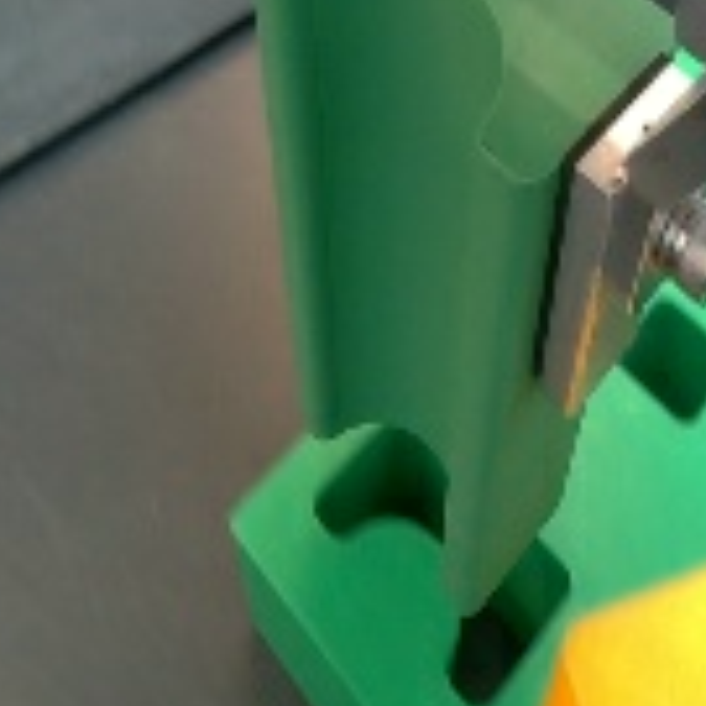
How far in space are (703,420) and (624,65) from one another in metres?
0.14

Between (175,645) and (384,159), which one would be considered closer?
(384,159)

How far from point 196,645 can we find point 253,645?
1.8 centimetres

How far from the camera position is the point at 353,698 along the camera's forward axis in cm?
19.9

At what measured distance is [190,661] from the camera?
25.3 cm

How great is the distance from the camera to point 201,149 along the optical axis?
1.164 ft

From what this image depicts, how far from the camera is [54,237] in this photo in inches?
13.17

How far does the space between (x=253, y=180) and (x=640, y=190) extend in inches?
10.24

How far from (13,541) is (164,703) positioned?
6.9 cm

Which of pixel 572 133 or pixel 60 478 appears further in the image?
pixel 60 478

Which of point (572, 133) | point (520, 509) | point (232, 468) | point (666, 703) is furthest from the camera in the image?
point (232, 468)

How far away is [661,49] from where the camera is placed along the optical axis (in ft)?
0.36

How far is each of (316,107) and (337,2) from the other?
17 millimetres

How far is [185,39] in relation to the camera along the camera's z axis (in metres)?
0.38

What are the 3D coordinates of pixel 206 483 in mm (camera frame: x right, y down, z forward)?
(-49, 34, 281)

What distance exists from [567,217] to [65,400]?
0.23 meters

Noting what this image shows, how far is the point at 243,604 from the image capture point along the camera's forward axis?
0.26 m

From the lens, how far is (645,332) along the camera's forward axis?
0.26m

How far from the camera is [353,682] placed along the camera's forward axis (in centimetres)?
19.7

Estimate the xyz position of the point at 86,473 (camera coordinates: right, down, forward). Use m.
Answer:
(-0.091, 0.031, 0.284)

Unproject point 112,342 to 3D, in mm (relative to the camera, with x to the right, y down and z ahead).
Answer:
(-89, -3, 310)

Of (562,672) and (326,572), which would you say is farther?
(326,572)

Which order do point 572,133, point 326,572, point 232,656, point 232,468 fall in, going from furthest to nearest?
1. point 232,468
2. point 232,656
3. point 326,572
4. point 572,133
